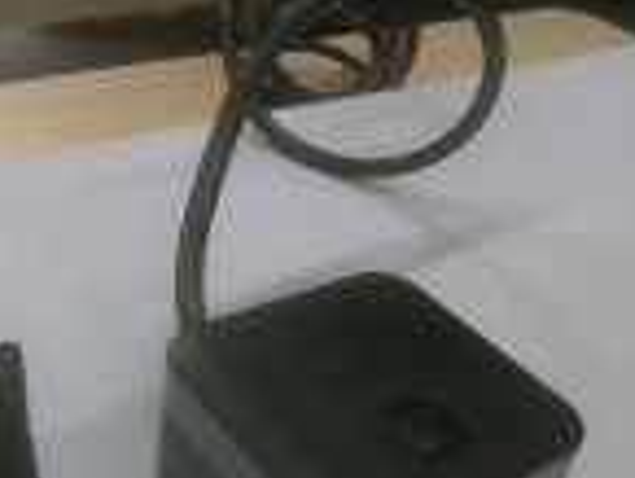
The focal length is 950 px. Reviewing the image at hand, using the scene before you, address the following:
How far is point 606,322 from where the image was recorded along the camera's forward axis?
0.302 metres

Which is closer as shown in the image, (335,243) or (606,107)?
(335,243)

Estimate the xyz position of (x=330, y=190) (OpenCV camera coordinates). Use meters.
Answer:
(0.004, -0.016, 0.345)

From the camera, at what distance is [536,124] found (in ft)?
1.395

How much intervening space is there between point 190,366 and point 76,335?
0.325 ft

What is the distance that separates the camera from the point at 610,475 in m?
0.242

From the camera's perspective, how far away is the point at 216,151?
0.246 metres

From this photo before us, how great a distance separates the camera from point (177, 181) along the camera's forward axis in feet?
1.086

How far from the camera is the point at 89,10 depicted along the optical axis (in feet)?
5.310

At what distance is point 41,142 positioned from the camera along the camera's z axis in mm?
384

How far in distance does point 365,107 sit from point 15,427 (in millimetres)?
333

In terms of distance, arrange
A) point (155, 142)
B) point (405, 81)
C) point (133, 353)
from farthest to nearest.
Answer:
1. point (405, 81)
2. point (155, 142)
3. point (133, 353)

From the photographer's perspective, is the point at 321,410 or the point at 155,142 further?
the point at 155,142

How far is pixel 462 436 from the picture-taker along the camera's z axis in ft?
0.526

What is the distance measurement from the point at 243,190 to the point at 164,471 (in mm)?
170

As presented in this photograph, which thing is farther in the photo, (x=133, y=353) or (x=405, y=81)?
(x=405, y=81)

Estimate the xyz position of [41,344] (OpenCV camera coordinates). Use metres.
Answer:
(-0.074, 0.028, 0.250)

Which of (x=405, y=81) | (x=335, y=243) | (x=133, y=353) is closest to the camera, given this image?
(x=133, y=353)

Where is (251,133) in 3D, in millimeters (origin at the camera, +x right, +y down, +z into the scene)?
(-26, -40, 373)

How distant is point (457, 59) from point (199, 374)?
38.0cm

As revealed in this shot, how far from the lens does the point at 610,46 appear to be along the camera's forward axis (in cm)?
58.9

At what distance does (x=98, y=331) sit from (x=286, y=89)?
19.8 centimetres

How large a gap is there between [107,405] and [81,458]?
1.9 cm
